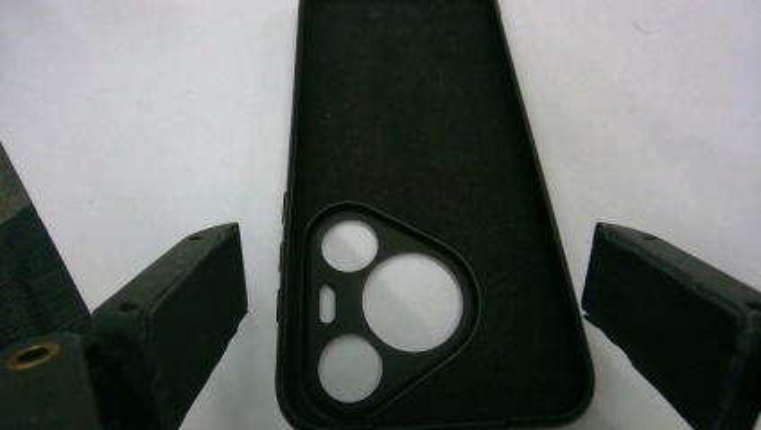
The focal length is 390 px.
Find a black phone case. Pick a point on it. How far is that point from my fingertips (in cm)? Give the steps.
Where the fingertips would meet: at (410, 237), depth ≈ 11.2 cm
Black phone case: at (413, 156), depth ≈ 13.4 cm
Ahead = object depth - fingertip depth = 13.4 - 11.2 = 2.2 cm
Right of the fingertips ≈ 0.3 cm
Down from the fingertips ≈ -2.6 cm
Distance = √(ahead² + right² + down²) = √(2.2² + 0.3² + (-2.6)²) = 3.4 cm
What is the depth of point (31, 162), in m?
0.140
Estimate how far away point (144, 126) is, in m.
0.145
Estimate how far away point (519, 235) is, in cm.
12.2
